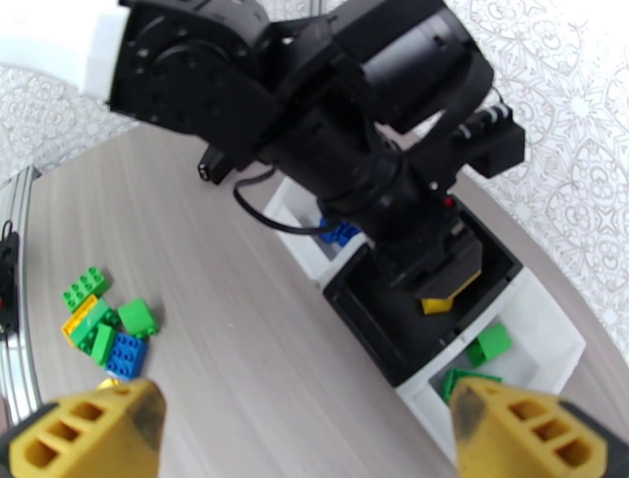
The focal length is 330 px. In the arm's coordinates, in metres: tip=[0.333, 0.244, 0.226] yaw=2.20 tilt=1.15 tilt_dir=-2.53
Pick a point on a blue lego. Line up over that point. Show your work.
Blue lego: at (127, 354)
Where the gripper would land: (305, 443)
Offset right in the picture: about -0.182 m
Offset up in the picture: about 0.068 m
Picture right, in the arm's axes = (cos(yaw), sin(yaw)) = (cos(2.20), sin(2.20)) = (-0.589, 0.808)
Picture up, in the arm's axes = (-sin(yaw), cos(yaw)) = (-0.808, -0.589)
Move = offset right * picture right + offset up * picture up = -0.182 * (-0.589, 0.808) + 0.068 * (-0.808, -0.589) = (0.052, -0.187) m
Goal = tip + move = (0.333, 0.244) + (0.052, -0.187) = (0.385, 0.057) m
Distance to move = sqrt(0.052^2 + (-0.187)^2) = 0.194 m
Lined up before the move (within 0.02 m)? 0.194 >= 0.02, so no
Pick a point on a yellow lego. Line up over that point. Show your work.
Yellow lego: at (82, 312)
Where the gripper would land: (305, 443)
Offset right in the picture: about -0.268 m
Offset up in the picture: about 0.111 m
Picture right, in the arm's axes = (cos(yaw), sin(yaw)) = (cos(2.20), sin(2.20)) = (-0.589, 0.808)
Picture up, in the arm's axes = (-sin(yaw), cos(yaw)) = (-0.808, -0.589)
Move = offset right * picture right + offset up * picture up = -0.268 * (-0.589, 0.808) + 0.111 * (-0.808, -0.589) = (0.068, -0.282) m
Goal = tip + move = (0.333, 0.244) + (0.068, -0.282) = (0.401, -0.038) m
Distance to move = sqrt(0.068^2 + (-0.282)^2) = 0.290 m
Lined up before the move (within 0.02 m)? 0.290 >= 0.02, so no
